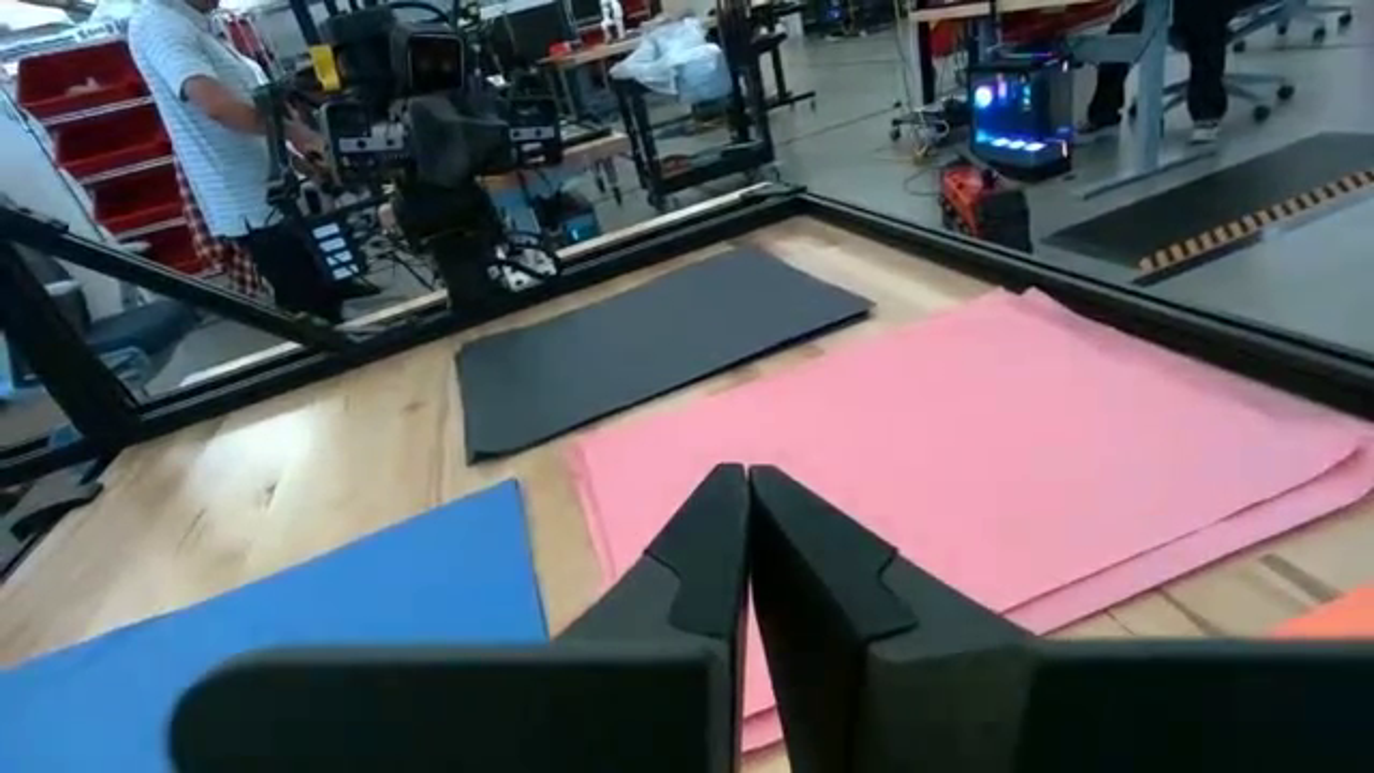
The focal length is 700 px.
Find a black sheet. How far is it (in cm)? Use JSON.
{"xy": [550, 374], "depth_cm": 55.7}
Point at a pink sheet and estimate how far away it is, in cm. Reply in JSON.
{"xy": [1076, 501], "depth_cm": 30.0}
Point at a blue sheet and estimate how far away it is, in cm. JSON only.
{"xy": [426, 582], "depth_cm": 36.5}
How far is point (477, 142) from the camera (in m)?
0.49
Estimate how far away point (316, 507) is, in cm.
46.5
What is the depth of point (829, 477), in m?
0.36
